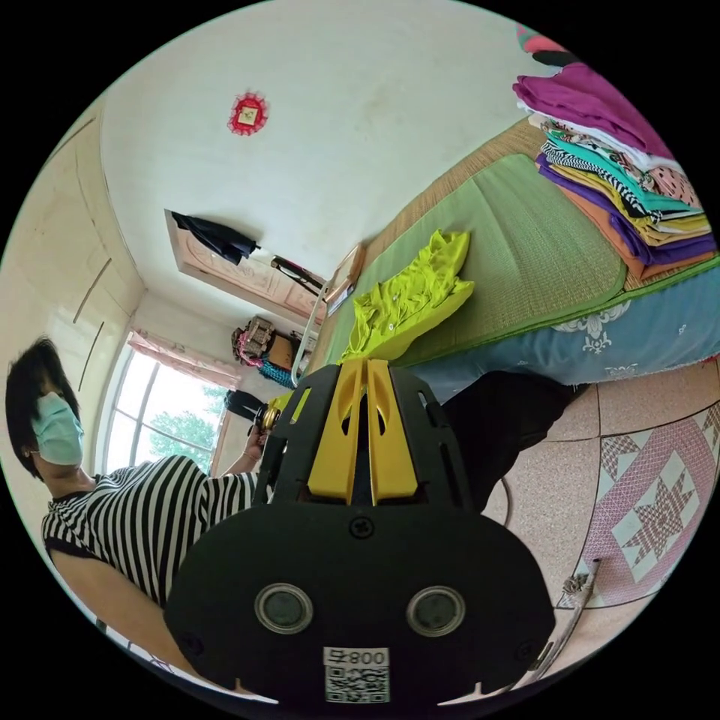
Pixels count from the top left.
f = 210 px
How far is the spot at <175, 357> from where the picture was taken, in cm? Leave out the unit.
=> 339
How far is the spot at <214, 364> from where the picture was taken, in cm? Leave out the unit.
=> 373
How far is the spot at <355, 348> from where the picture was taken, in cm? Leave out the unit.
=> 111
How far is the spot at <363, 184> from where the picture was taken, in cm? Leave out the unit.
=> 119
How far is the spot at <211, 269> from where the picture was taken, in cm? Leave out the unit.
=> 261
How far is the spot at <319, 183> from where the picture was taken, in cm? Leave out the unit.
=> 122
what depth is the spot at <283, 331> at
(in cm) Leave out the unit.
=> 388
